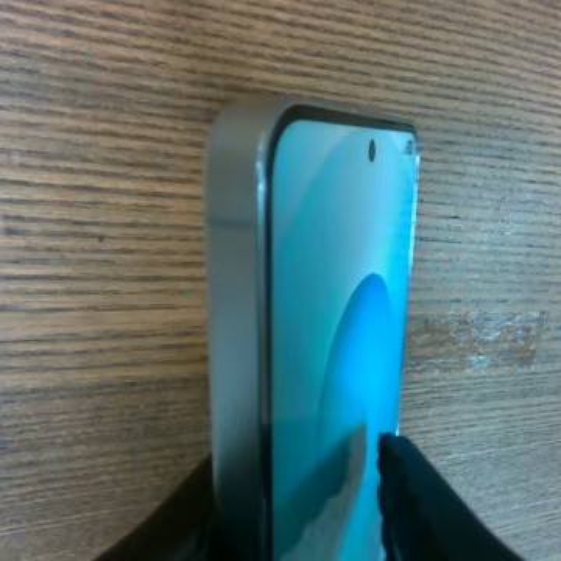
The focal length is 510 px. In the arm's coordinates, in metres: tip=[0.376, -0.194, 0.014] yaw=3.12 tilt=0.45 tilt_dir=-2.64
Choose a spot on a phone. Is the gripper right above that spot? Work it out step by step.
Phone: pixel (287, 508)
Where the gripper would land: (279, 402)
Error right in the picture: about -0.015 m
Error up in the picture: about 0.011 m, after correcting for the viewing angle (in raw pixels, the point is below the landing spot)
Picture right, in the arm's axes = (cos(yaw), sin(yaw)) = (cos(3.12), sin(3.12)) = (-1.000, 0.022)
Picture up, in the arm's axes = (-sin(yaw), cos(yaw)) = (-0.022, -1.000)
Move = error right * picture right + error up * picture up = -0.015 * (-1.000, 0.022) + 0.011 * (-0.022, -1.000) = (0.015, -0.011) m
New position = tip + move = (0.376, -0.194) + (0.015, -0.011) = (0.391, -0.205) m
Distance to move = sqrt(0.015^2 + (-0.011)^2) = 0.019 m
Lined up (within 0.02 m)? 0.019 < 0.02, so yes
